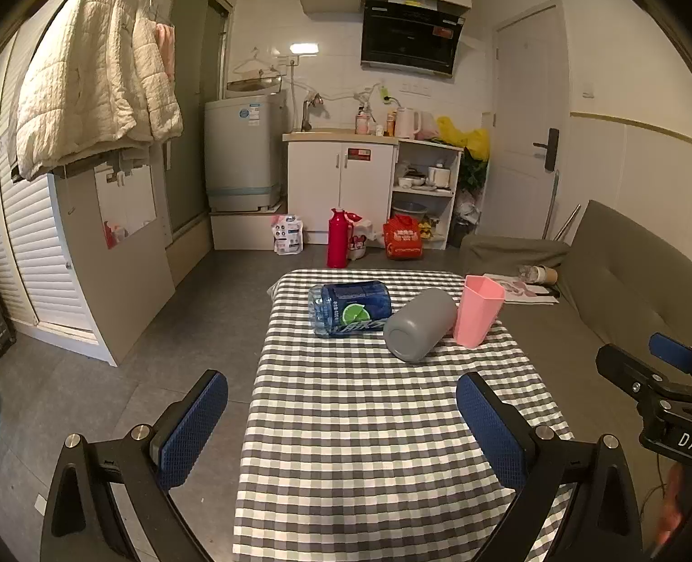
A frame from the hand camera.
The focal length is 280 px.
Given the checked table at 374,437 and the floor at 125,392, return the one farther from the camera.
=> The floor
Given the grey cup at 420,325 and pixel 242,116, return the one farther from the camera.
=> Pixel 242,116
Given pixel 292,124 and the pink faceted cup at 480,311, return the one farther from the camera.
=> Pixel 292,124
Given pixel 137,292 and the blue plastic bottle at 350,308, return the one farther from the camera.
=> Pixel 137,292
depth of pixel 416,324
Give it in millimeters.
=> About 331 mm
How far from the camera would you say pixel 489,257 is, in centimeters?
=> About 103.0 cm
